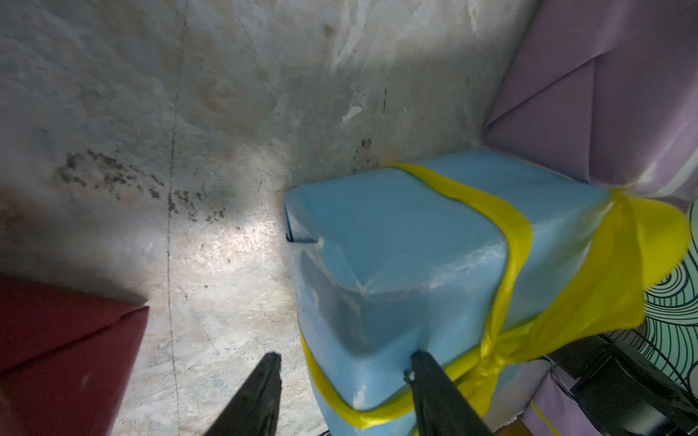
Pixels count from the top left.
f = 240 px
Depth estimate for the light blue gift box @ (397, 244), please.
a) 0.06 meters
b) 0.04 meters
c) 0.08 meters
c)
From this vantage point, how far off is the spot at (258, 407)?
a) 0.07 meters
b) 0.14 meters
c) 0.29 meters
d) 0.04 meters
a)
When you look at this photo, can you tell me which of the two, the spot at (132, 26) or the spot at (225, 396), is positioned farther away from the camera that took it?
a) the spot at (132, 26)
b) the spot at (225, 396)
b)
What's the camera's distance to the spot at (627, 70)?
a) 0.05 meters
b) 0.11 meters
b)
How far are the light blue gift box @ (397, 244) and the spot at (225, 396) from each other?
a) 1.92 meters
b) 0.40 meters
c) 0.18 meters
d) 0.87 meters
c)
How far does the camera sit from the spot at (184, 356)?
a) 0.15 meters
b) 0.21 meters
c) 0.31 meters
a)
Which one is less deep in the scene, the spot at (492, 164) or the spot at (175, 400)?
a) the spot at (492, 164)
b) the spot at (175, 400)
a)
